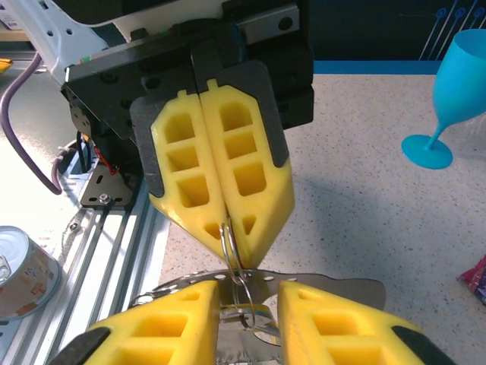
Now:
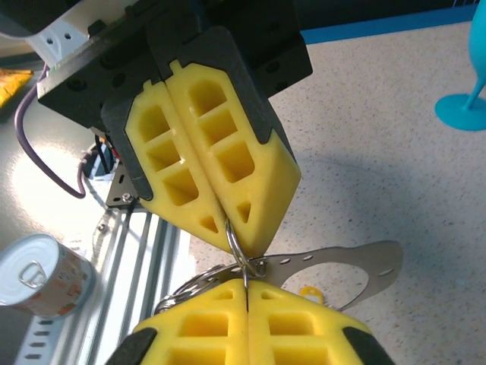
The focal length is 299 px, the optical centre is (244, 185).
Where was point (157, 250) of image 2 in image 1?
[130, 254]
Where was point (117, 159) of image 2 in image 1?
[97, 159]
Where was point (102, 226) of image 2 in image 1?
[75, 225]
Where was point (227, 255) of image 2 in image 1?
[203, 264]
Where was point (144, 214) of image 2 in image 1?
[120, 217]
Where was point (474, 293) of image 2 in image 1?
[427, 313]
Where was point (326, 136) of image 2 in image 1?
[304, 159]
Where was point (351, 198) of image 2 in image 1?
[323, 219]
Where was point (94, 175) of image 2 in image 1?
[69, 173]
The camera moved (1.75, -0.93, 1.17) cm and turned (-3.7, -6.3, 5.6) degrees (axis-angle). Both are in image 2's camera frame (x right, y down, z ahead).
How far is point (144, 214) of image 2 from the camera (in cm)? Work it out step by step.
In image 1: (120, 217)
Lens distortion: small
Without the rotation = (120, 217) rotated by (3.7, 6.3, -5.6) degrees = (160, 207)
Shift in x = 160 - 144 = 16 px
Pixels from centre = 160 - 244 = -84 px
Depth = (focal length × move right - pixels from centre × move ahead) / shift = (299 × 1.75 - (-84) × 1.17) / 16 = (523.25 - (-98.28)) / 16 = 621.53 / 16 = 38.8 cm
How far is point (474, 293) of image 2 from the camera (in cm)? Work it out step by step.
In image 1: (427, 313)
Lens distortion: small
Without the rotation = (427, 313) rotated by (3.7, 6.3, -5.6) degrees = (482, 279)
Shift in y = 279 - 293 = -14 px
Pixels from centre = 279 - 185 = 94 px
Depth = (focal length × move down - pixels from centre × move ahead) / shift = (299 × (-0.93) - 94 × 1.17) / (-14) = (-278.07 - 109.98) / (-14) = -388.05 / (-14) = 27.7 cm
